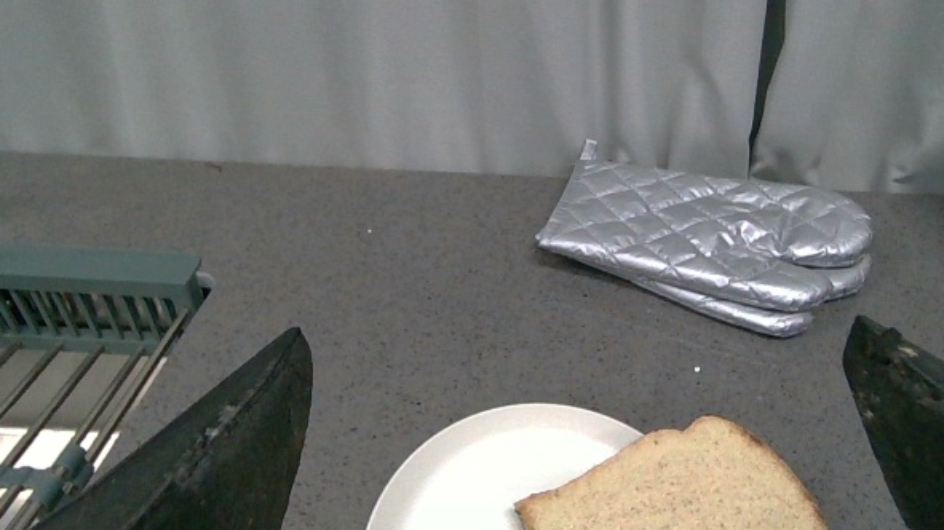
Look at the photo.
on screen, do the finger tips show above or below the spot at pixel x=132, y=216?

In the frame, the finger tips are below the spot at pixel x=132, y=216.

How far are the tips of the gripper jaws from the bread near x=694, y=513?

The gap between the jaw tips and the bread near x=694, y=513 is about 0.269 metres.

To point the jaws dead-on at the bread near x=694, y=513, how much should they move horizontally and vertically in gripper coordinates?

In gripper coordinates, pointing the fingers straight at the bread near x=694, y=513 calls for a shift of 0.084 metres right and 0.221 metres down.

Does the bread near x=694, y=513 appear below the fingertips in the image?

Yes.

